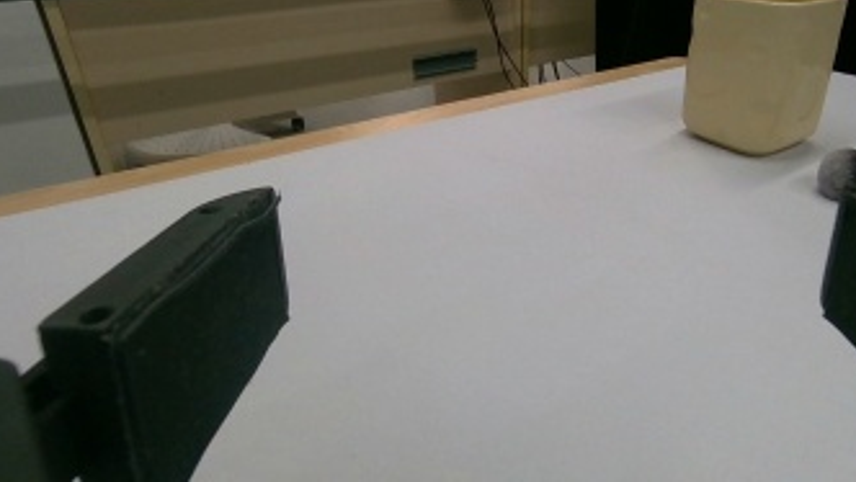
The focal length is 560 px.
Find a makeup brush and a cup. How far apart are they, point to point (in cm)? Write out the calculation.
Makeup brush: pixel (852, 166), depth ~ 33.9 cm
Cup: pixel (767, 27), depth ~ 36.7 cm
Difference across the image ~ 10.0 cm
Depth difference = 36.7 - 33.9 = 2.8 cm
Total distance = sqrt(difference across the image**2 + depth difference**2) = sqrt(10.0**2 + 2.8**2) = 10.4 cm
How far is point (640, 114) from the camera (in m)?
0.498
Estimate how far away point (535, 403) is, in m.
0.206
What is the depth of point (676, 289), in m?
0.267
